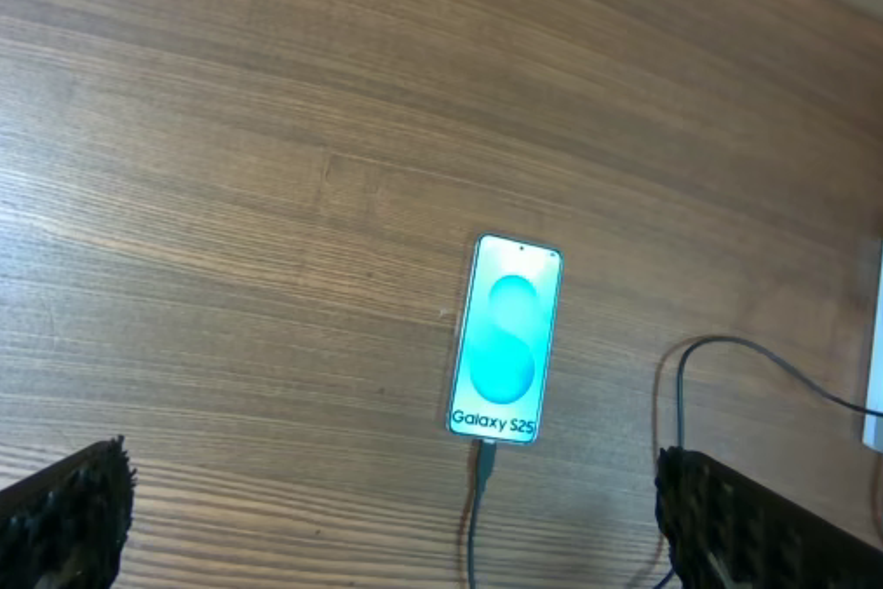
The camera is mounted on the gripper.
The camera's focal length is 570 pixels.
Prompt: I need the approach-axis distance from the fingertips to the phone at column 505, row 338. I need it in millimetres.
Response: 281 millimetres

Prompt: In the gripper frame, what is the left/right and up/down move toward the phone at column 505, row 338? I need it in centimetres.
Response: 7 centimetres right, then 15 centimetres down

